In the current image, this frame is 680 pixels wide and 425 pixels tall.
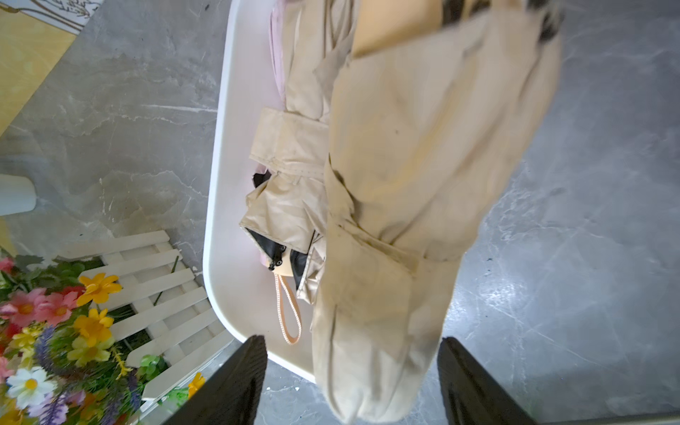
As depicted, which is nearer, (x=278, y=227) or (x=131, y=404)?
(x=278, y=227)

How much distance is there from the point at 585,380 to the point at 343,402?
0.276m

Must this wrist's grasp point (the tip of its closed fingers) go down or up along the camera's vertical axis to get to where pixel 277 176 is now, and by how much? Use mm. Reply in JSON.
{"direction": "up", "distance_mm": 72}

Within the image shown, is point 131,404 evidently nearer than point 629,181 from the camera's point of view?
No

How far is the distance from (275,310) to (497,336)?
22.3cm

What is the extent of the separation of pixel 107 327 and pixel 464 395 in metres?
0.339

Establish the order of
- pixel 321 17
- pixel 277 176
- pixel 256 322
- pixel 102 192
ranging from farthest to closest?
pixel 102 192
pixel 256 322
pixel 277 176
pixel 321 17

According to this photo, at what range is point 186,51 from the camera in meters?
0.343

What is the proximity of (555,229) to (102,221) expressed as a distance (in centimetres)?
69.0

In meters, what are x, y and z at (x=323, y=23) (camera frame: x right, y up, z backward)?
(-0.012, 0.088, -0.118)

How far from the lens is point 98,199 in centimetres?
44.6

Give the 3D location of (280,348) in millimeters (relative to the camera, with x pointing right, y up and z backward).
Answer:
(-49, -92, -175)

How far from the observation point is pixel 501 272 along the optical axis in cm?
23.9

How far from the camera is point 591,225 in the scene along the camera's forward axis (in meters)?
0.212

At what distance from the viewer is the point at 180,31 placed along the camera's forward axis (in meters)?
0.344

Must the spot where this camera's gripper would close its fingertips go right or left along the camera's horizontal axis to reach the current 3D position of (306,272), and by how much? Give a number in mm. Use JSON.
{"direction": "left", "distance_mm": 26}

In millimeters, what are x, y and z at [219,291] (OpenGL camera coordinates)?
(-97, -55, -180)

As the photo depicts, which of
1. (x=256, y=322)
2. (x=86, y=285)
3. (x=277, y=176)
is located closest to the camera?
(x=277, y=176)

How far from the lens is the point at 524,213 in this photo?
0.227 meters

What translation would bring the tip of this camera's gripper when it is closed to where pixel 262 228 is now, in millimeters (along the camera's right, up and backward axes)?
(-49, 43, -43)

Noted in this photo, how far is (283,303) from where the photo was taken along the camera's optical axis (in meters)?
0.181

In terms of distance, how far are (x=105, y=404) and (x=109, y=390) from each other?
0.037ft

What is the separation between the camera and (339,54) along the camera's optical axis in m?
0.115

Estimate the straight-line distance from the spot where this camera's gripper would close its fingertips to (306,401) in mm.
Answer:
311

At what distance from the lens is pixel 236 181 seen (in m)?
0.177

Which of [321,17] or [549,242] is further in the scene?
[549,242]

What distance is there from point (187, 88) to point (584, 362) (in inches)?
22.17
